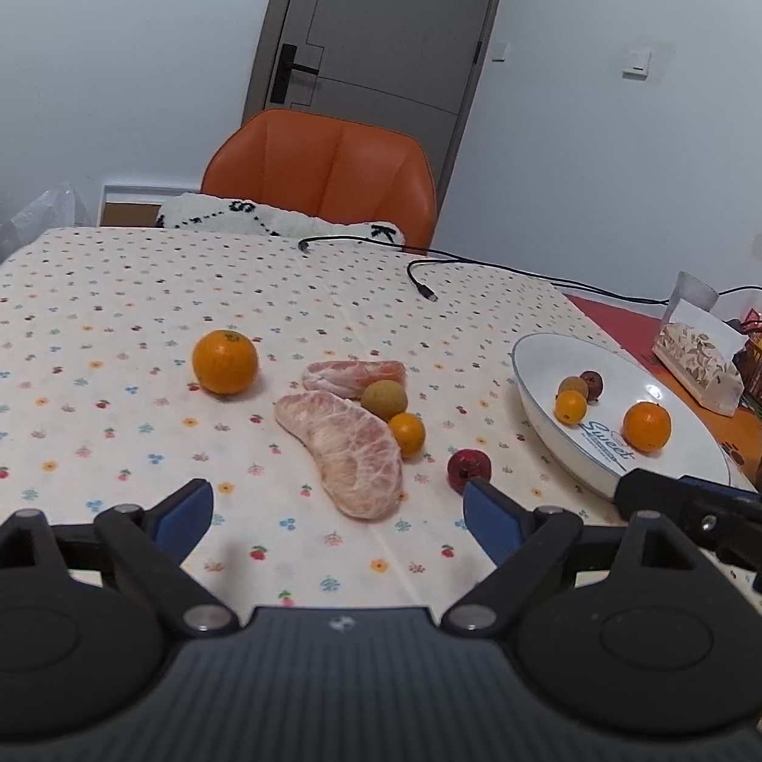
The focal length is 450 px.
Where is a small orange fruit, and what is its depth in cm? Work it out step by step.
Pixel: (406, 433)
Edges: (401, 413), (418, 454)
Size in the image = √((418 - 401)² + (454 - 413)²) = 44 px
Actual size ≈ 2.4 cm
Distance = focal length · actual size / size in the image = 450 · 2.4 / 44 = 24.5 cm
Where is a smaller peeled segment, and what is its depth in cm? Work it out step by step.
Pixel: (355, 375)
Edges: (301, 380), (405, 380)
Size in the image = 405 - 301 = 104 px
Actual size ≈ 6.7 cm
Distance = focal length · actual size / size in the image = 450 · 6.7 / 104 = 29.0 cm
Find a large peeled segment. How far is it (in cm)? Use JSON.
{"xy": [345, 451], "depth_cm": 22.3}
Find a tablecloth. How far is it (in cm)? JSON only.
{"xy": [60, 360], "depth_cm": 24.7}
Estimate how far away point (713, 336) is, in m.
0.45
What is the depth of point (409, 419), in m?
0.24
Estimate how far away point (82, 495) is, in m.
0.17
